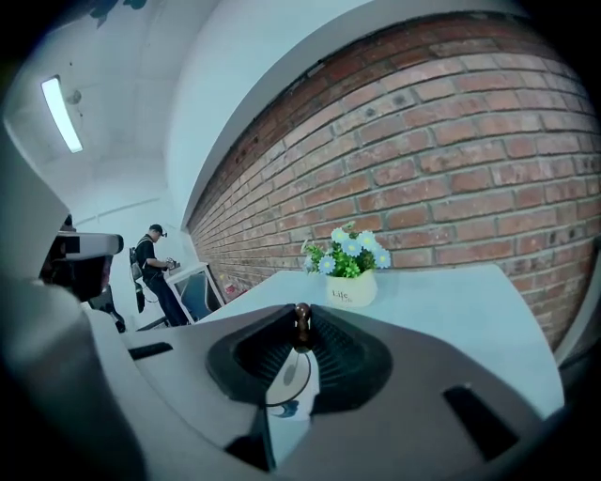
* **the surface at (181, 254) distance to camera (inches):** 82
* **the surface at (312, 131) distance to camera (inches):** 15
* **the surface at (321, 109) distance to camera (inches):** 13
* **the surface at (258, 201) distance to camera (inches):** 26
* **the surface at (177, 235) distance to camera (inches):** 81
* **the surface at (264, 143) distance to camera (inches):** 20
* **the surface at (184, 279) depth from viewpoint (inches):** 60
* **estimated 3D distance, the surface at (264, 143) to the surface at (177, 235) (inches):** 102
